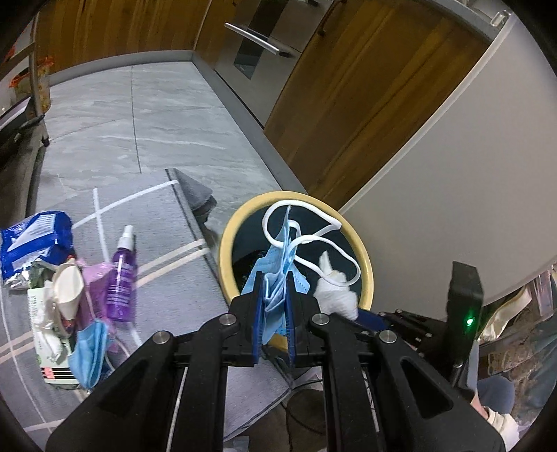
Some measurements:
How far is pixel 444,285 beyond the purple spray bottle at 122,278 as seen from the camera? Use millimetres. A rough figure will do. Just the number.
76
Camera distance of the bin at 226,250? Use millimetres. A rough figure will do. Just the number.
263
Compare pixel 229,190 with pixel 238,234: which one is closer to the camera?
pixel 238,234
